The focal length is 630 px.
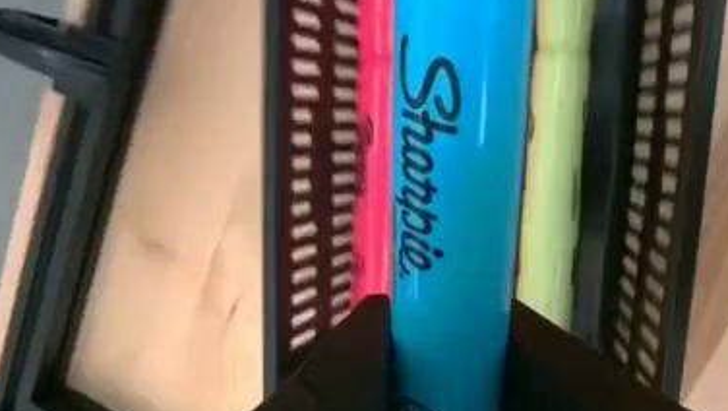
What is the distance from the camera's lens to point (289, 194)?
0.183 metres

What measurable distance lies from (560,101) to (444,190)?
12.1 centimetres

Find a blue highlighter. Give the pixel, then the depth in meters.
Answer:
(457, 138), 0.070 meters

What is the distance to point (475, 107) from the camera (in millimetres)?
69

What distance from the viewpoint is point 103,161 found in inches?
9.73

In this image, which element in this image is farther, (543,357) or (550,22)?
(550,22)

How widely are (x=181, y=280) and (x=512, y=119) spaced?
208 mm

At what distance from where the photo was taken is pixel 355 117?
0.207m

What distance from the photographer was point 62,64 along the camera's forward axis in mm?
222

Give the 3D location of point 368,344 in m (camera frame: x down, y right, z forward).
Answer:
(0.019, 0.001, 0.084)

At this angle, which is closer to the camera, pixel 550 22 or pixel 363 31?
pixel 550 22

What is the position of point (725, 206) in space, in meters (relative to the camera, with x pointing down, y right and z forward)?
(0.000, 0.110, 0.187)

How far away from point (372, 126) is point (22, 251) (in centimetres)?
16.0

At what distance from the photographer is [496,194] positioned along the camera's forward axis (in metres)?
0.073

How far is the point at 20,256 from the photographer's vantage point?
26.2cm

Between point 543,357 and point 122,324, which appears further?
point 122,324

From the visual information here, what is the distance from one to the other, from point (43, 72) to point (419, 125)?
0.641ft

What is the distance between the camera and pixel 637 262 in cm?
17.5
